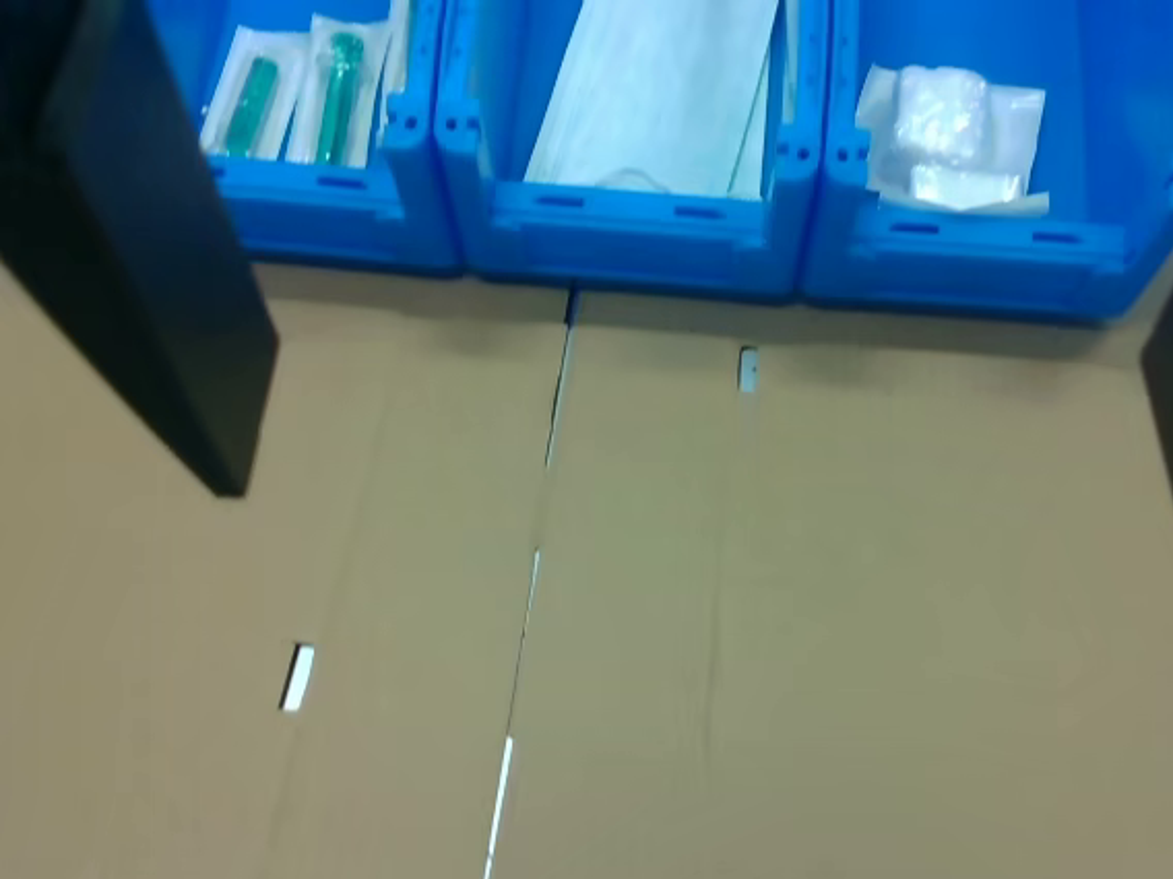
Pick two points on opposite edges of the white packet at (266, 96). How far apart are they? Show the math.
Actual size ≈ 3.9 cm
Opposite edges: (219, 82), (294, 105)
Size in the image = sqrt((294 - 219)^2 + (105 - 82)^2) = 78 px
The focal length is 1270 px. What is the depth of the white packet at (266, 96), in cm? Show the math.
Depth = focal length * actual size / size in the image = 1270 * 3.9 / 78 = 63.5 cm
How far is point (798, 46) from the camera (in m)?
0.503
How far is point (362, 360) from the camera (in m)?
0.560
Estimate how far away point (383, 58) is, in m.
0.626
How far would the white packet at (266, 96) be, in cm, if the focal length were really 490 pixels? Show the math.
Depth = focal length * actual size / size in the image = 490 * 3.9 / 78 = 24.5 cm
